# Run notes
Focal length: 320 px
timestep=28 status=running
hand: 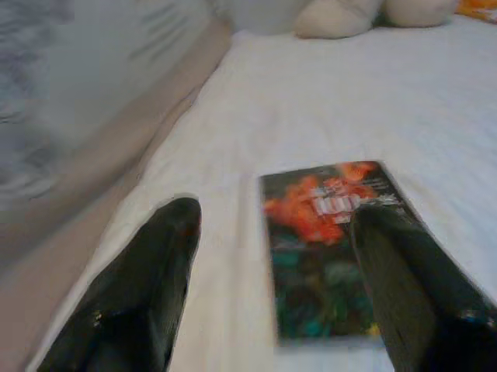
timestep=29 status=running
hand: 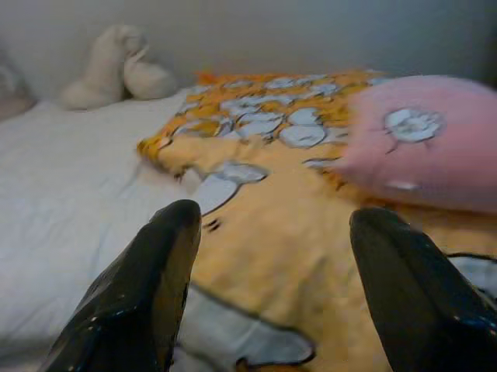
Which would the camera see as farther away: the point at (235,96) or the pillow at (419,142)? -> the point at (235,96)
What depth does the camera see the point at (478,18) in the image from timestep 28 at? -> about 0.968 m
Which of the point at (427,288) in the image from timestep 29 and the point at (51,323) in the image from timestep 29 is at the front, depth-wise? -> the point at (427,288) in the image from timestep 29
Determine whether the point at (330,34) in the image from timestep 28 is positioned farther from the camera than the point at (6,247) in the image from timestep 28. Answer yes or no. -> yes
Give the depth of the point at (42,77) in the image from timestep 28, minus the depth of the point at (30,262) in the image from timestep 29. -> -0.131 m
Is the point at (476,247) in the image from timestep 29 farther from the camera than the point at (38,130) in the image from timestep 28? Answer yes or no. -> yes
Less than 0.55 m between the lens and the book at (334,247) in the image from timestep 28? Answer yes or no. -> yes
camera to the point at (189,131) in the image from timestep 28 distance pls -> about 0.552 m
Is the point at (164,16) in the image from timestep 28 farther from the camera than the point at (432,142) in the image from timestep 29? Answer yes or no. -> yes
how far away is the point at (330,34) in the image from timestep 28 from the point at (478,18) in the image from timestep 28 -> about 0.459 m
